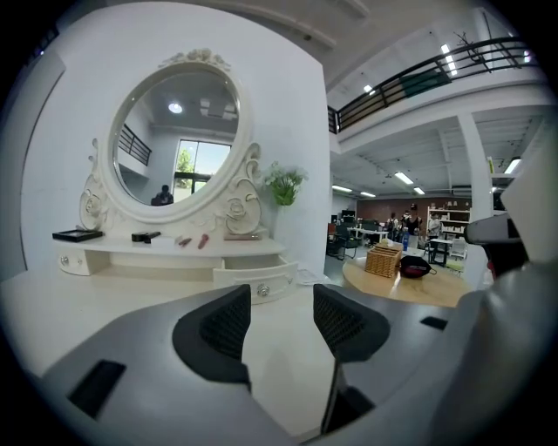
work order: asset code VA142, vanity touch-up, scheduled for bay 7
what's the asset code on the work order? the asset code is VA142.
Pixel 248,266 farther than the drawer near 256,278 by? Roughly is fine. ~81mm.
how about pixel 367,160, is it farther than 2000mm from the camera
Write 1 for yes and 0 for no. 1
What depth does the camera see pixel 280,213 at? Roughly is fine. ~440mm.
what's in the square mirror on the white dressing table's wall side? the mirror is actually oval, and it reflects a window and part of the room.
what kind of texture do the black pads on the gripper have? ridged, with grooves
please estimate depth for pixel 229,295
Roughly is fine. ~73mm.
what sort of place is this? a big open indoor workspace
